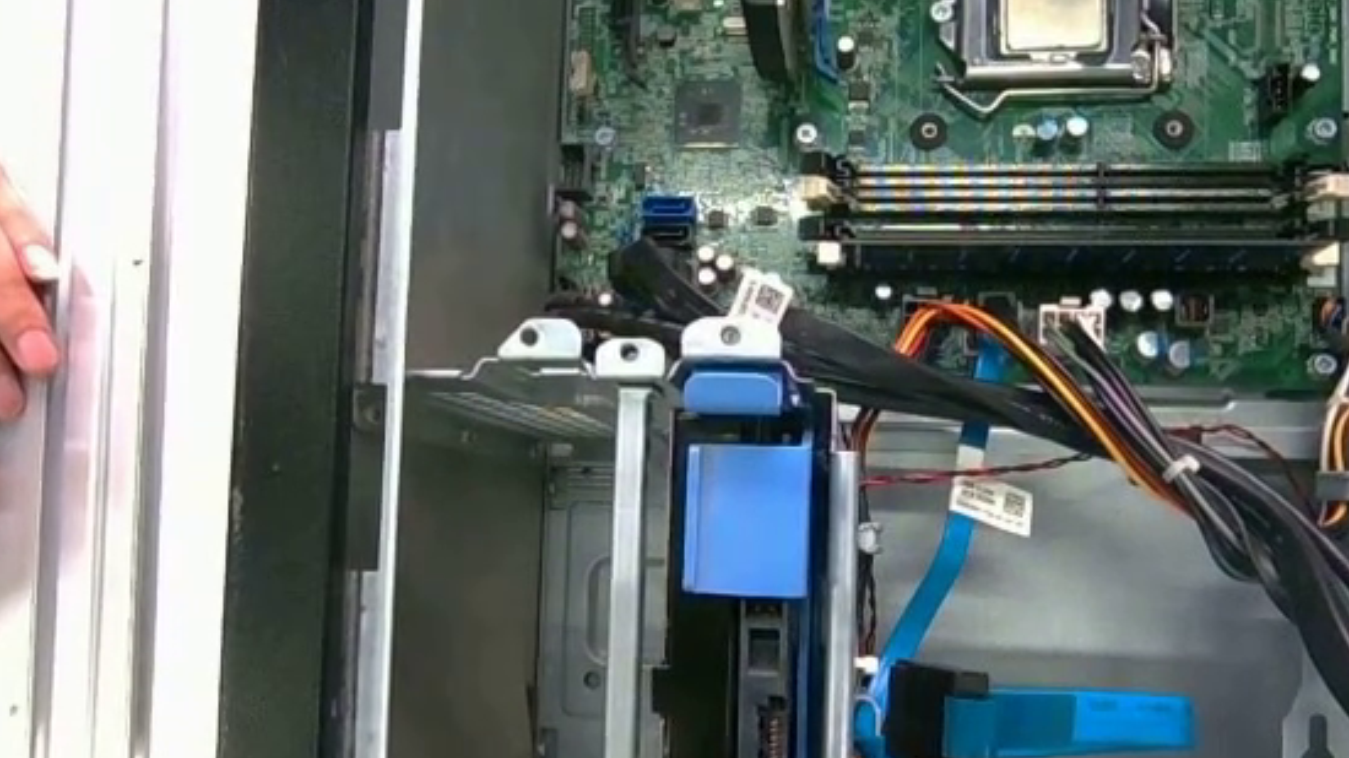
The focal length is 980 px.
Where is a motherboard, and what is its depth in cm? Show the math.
Pixel: (1041, 99)
Opposite edges: (562, 133), (1347, 133)
Span in pixels = 1347 − 562 = 785 px
Real span ≈ 24.6 cm
Distance from the camera = focal length × real span ÷ span in pixels = 980 × 24.6 ÷ 785 = 30.7 cm
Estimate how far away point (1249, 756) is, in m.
0.305
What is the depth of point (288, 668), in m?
0.159
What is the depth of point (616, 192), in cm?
31.9
